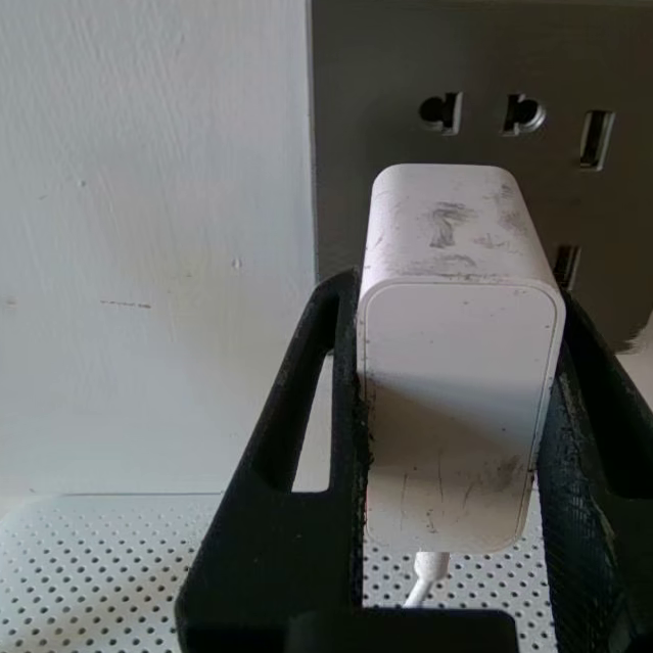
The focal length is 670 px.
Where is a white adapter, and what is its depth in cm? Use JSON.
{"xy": [459, 306], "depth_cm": 9.6}
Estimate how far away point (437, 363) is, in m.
0.101
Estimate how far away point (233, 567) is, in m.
0.070
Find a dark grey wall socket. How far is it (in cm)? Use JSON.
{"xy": [563, 88], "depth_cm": 14.0}
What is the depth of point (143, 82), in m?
0.144
